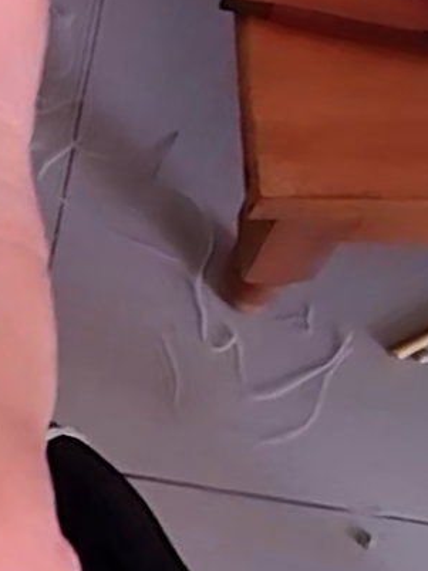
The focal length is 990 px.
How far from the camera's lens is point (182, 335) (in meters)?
0.65

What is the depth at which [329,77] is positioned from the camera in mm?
457

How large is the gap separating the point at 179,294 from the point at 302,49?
23.7 cm

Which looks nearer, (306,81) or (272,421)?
(306,81)

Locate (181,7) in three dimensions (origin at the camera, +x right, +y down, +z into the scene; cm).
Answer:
(-2.0, -17.6, 61.7)

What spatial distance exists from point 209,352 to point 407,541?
16.5 cm

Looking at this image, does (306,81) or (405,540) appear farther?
(405,540)

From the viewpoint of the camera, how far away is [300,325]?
65.8 centimetres

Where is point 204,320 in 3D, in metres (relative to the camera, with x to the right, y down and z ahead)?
(-0.007, 0.022, 0.652)

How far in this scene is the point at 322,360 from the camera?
659mm

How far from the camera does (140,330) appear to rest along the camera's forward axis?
64.5 cm

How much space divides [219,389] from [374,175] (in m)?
0.24

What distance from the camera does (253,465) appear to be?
0.63 meters

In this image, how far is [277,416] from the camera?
645 millimetres

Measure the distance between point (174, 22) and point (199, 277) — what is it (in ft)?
0.55

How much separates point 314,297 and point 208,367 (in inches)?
3.29

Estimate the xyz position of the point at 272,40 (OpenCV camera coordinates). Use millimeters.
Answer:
(27, -115, 460)

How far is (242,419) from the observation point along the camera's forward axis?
2.103 ft

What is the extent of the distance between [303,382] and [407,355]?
70 millimetres

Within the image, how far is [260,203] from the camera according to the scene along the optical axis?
43.8 cm

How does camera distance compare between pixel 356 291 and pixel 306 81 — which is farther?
pixel 356 291
